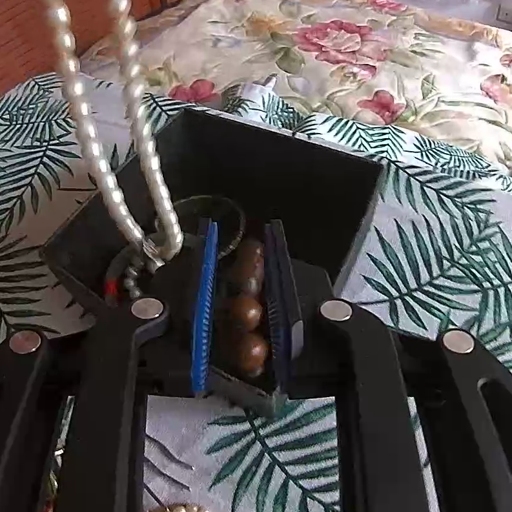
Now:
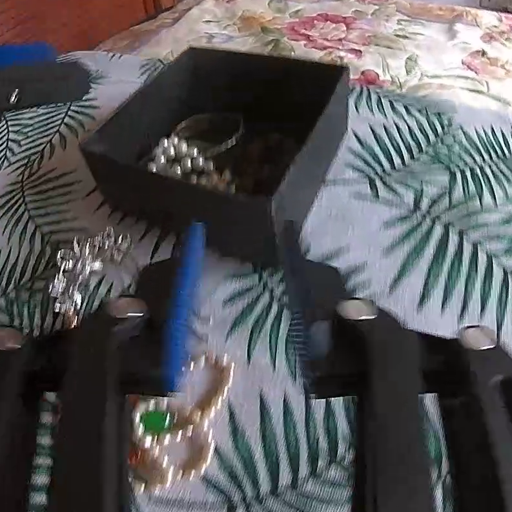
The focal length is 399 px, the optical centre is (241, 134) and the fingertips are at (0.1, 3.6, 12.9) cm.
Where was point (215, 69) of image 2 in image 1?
[217, 139]
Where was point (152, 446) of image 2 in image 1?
out of view
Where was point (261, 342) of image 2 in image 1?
[248, 497]
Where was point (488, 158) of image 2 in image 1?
out of view
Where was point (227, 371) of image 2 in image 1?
out of view
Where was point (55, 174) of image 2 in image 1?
[23, 246]
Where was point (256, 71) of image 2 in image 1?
[268, 151]
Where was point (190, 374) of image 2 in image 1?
out of view
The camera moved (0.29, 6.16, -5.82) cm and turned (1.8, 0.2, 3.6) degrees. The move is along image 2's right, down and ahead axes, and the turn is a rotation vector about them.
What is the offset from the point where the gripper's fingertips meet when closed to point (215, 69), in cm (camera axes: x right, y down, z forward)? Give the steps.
In image 1: (217, 139)
Lens distortion: small
Without the rotation = (217, 139) rotated by (-1.8, -0.2, -3.6) degrees = (216, 153)
Parallax in y = 153 − 69 = 84 px
Pixels from centre = 153 − 134 = 19 px
Depth = (focal length × move down − pixels from centre × move ahead) / parallax = (399 × 6.16 − 19 × (-5.82)) / 84 = (2457.84 − (-110.58)) / 84 = 2568.42 / 84 = 30.6 cm
Right of the camera = (x − centre x) × depth / focal length = (215 − 241) × 30.6 / 399 = -2.0 cm
Down from the camera = (y − centre y) × depth / focal length = (69 − 134) × 30.6 / 399 = -5.0 cm
From the fingertips = (right, down, depth) − fingertips = (-2.0, -5.0, 30.6) − (0.1, 3.6, 12.9) = (-2.1, -8.6, 17.7) cm
Is that point where the fingertips would close? no
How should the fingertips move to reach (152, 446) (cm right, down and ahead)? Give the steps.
In image 1: out of view, so can't triangulate
Estimated depth ≈ 12.7 cm
Right of the camera ≈ -3.8 cm
Down from the camera ≈ 13.2 cm
From the fingertips = (right, down, depth) − fingertips = (-3.8, 13.2, 12.7) − (0.1, 3.6, 12.9) = (-3.9, 9.6, -0.2) cm
Is that point where the fingertips would close? no
